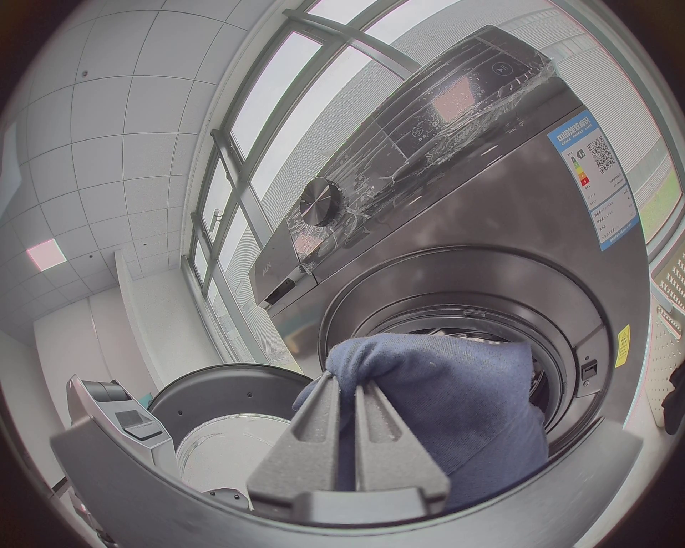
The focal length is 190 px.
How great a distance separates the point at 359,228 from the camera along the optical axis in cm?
19.9

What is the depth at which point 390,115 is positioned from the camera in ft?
0.478

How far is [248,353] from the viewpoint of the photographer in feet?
8.420

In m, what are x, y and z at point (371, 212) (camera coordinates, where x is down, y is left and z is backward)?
(-0.063, -0.030, -0.183)

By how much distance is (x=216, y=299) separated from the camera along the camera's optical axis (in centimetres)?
286.0

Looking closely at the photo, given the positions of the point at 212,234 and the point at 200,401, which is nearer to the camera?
the point at 200,401

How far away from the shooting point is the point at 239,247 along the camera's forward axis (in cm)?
190.8

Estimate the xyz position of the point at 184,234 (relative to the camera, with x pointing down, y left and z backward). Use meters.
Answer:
(-0.714, 2.837, -2.668)

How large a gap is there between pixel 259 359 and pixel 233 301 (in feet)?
2.941

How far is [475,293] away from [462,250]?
47 mm

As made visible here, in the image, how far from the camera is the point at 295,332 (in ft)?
1.156

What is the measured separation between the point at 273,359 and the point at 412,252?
8.261 ft

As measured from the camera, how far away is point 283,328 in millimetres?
379

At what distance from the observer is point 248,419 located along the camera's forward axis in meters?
0.235

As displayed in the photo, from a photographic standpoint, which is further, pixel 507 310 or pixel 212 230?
pixel 212 230

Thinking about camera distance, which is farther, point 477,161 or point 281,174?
point 281,174

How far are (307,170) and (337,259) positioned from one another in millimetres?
1181

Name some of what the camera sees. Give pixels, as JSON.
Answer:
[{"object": "cloth", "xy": [443, 385]}]
